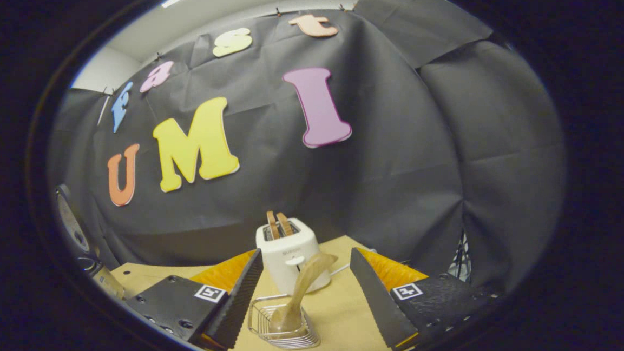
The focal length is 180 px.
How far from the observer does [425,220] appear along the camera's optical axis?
0.49m

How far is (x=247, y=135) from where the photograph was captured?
1.687ft

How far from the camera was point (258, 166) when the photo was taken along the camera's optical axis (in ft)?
1.67

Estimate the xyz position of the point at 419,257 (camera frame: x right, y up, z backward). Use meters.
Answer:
(0.396, -0.323, -0.488)

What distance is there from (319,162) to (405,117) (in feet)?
1.15

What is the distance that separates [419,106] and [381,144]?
236 mm

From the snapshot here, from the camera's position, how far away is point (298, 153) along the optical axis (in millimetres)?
518

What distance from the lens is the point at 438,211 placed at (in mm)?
476

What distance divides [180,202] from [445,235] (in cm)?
94.0

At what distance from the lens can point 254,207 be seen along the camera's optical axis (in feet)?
1.66

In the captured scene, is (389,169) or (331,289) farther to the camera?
(389,169)

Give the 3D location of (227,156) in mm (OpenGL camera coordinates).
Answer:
(-262, 73, -506)

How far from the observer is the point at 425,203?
50.2 centimetres

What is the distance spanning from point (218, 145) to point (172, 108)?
333 mm

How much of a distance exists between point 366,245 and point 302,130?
0.48 meters

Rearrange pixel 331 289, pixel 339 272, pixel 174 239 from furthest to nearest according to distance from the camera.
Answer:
1. pixel 174 239
2. pixel 339 272
3. pixel 331 289

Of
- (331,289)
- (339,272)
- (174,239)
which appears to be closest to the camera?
(331,289)

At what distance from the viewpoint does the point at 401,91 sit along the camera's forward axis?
1.693 ft

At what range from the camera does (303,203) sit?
53.2 cm

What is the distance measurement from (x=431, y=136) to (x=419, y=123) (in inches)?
2.55

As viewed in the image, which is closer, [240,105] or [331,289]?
[331,289]

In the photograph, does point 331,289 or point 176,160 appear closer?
point 331,289

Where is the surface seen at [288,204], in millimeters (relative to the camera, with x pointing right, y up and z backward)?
(-70, -96, -521)
